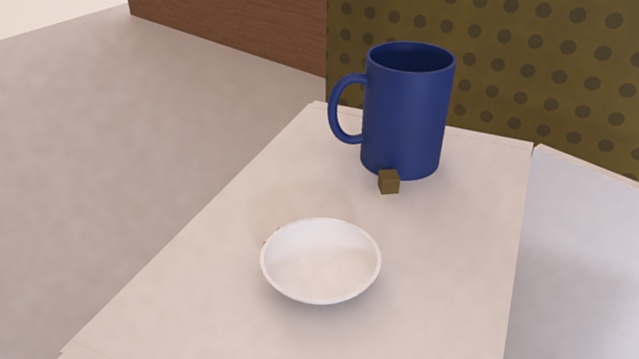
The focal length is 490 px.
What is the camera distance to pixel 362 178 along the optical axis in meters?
0.498

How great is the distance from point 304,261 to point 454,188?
0.591ft

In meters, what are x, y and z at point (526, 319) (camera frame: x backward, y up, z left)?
(-0.656, -0.187, -0.276)

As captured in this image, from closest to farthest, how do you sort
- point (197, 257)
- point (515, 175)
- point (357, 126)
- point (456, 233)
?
point (197, 257)
point (456, 233)
point (515, 175)
point (357, 126)

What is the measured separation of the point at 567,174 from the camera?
534mm

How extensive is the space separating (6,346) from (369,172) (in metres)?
1.770

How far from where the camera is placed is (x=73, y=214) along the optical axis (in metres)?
2.328

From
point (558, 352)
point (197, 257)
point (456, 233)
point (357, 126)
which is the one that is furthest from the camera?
point (558, 352)

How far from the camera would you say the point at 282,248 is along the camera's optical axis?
39.7 centimetres

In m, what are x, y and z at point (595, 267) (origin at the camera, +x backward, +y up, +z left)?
(-0.553, -0.099, -0.309)

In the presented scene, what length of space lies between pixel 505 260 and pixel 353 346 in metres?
0.153

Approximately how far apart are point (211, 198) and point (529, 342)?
195.2 centimetres

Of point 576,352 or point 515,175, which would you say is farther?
point 576,352

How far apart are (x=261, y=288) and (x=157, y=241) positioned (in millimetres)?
1931

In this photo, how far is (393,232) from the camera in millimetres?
430

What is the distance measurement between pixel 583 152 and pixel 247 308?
64.1 centimetres

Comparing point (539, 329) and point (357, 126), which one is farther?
point (539, 329)

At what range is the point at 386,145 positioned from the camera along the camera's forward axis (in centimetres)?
47.8

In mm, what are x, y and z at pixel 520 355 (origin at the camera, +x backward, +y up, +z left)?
(-689, -246, -282)

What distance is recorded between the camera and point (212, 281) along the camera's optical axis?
0.381 metres

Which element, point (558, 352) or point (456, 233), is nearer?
point (456, 233)

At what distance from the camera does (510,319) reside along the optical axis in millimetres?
678

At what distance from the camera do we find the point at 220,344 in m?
0.334
